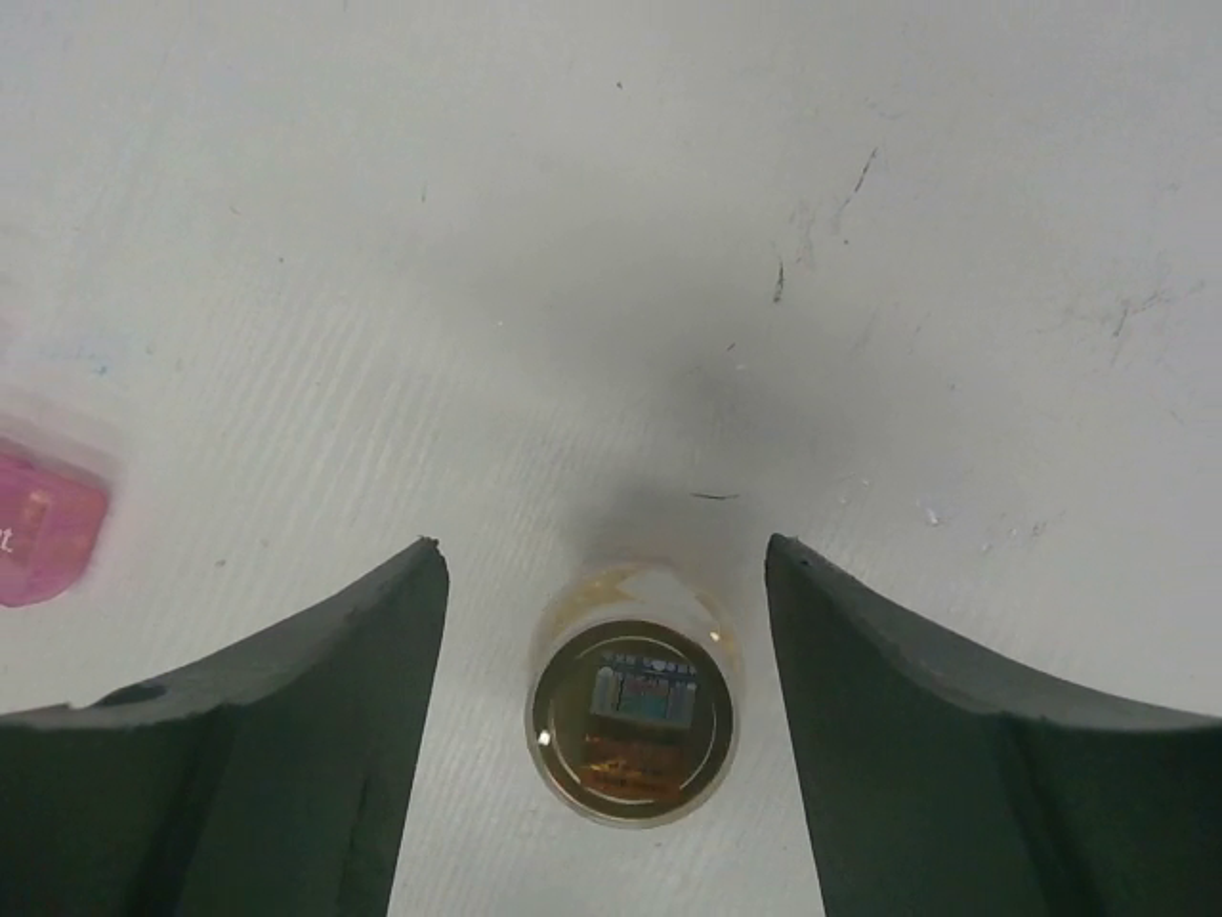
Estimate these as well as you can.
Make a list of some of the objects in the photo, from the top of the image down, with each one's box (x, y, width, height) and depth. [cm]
pink plastic object: [0, 451, 109, 157], 22.9 cm
cylindrical jar with metallic lid: [527, 564, 212, 263], 14.1 cm

